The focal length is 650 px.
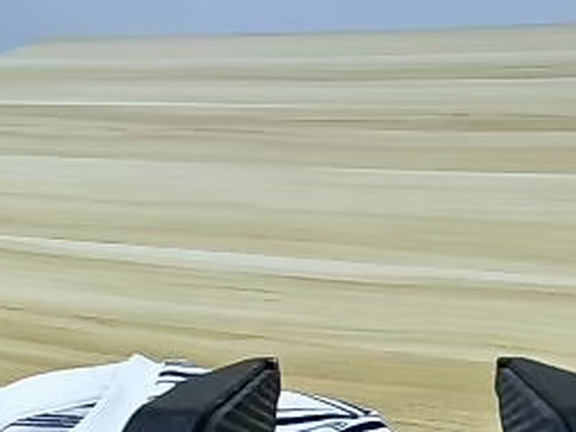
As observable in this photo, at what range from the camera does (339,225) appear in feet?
1.338

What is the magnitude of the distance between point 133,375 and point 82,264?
6.08 inches

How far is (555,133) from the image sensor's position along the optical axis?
1.573 feet

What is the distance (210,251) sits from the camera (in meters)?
0.406

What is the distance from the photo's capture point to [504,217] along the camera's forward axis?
38.0 centimetres

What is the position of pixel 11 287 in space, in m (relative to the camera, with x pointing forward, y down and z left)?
(0.409, 0.044, 0.157)

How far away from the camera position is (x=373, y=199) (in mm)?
431

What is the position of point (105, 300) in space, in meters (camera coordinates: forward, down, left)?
(0.374, 0.048, 0.098)

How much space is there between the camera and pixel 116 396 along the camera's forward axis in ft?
0.894

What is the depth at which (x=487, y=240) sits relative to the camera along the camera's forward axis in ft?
1.180

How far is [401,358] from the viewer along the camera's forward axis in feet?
0.922

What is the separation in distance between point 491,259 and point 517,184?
9.4 cm

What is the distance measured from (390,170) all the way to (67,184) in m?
0.249

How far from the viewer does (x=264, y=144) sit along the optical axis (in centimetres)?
55.3

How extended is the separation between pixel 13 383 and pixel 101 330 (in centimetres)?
5.8

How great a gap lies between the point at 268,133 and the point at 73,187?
0.515 ft

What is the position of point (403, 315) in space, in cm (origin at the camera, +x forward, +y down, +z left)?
(30.9, 4.8, -5.5)
